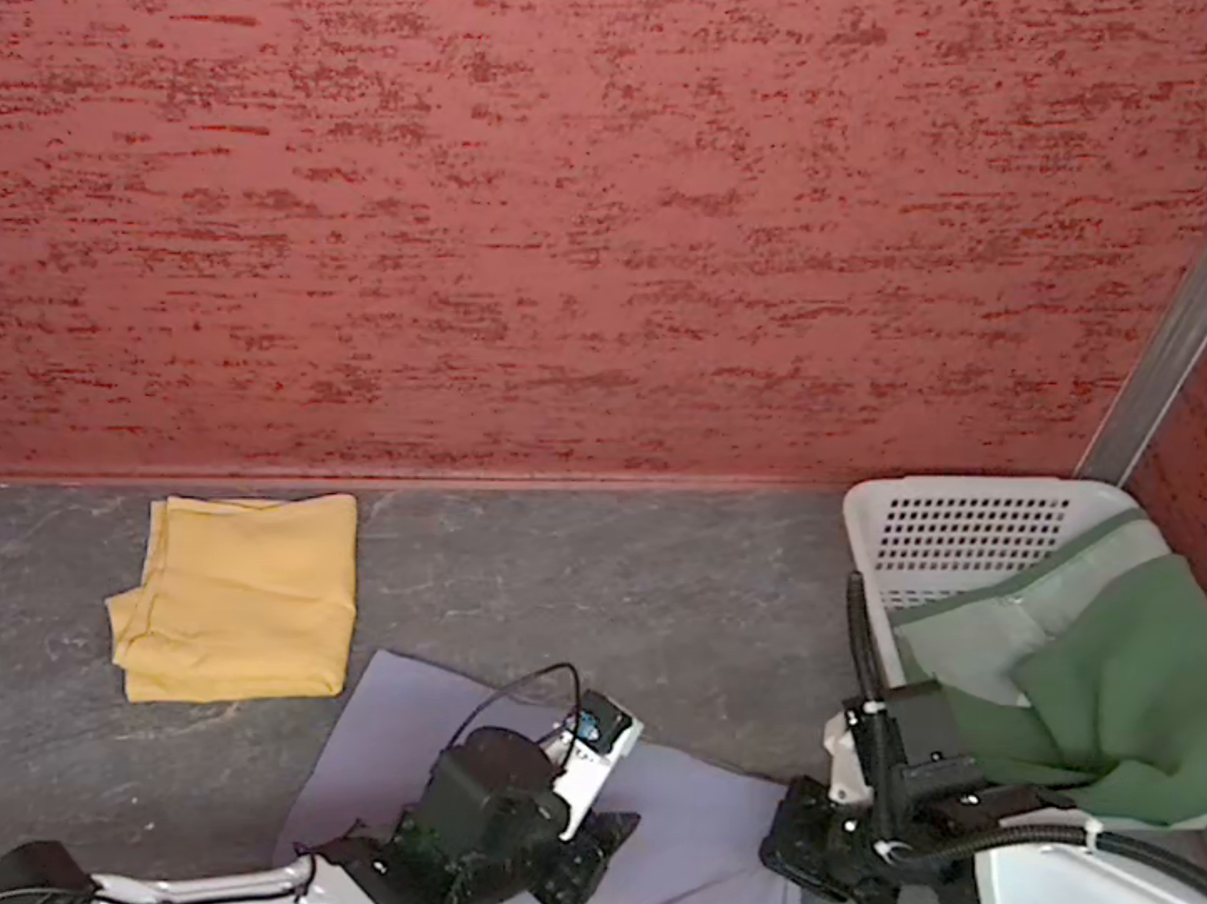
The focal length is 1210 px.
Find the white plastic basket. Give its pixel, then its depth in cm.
(908, 540), 114.4 cm
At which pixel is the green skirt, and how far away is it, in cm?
(1105, 659), 100.2 cm
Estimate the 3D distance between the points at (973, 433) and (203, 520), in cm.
78.5
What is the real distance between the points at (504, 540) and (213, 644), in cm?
30.9
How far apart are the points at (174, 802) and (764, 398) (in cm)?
67.9
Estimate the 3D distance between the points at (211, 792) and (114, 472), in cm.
43.4
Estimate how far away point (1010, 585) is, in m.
1.159
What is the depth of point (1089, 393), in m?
1.201
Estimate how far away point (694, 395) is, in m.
1.188
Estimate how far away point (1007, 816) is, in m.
0.661
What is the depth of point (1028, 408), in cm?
121.5
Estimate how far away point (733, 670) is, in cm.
111.4
